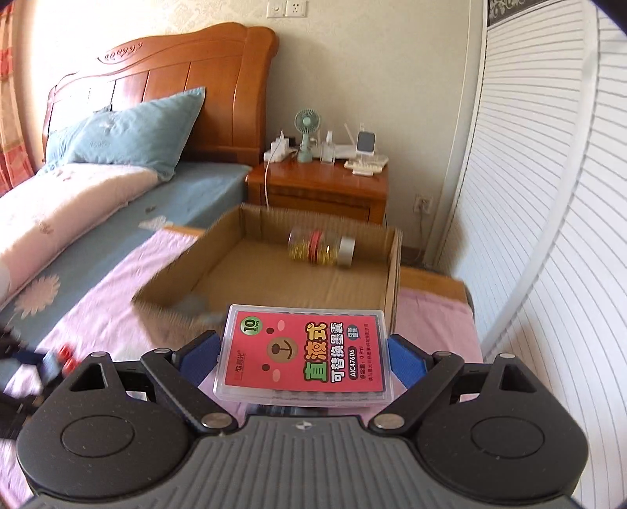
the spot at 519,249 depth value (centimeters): 57.2
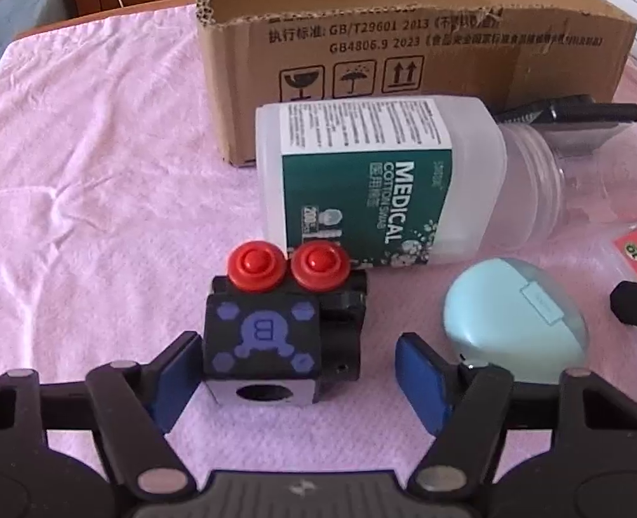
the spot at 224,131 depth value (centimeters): 20.9
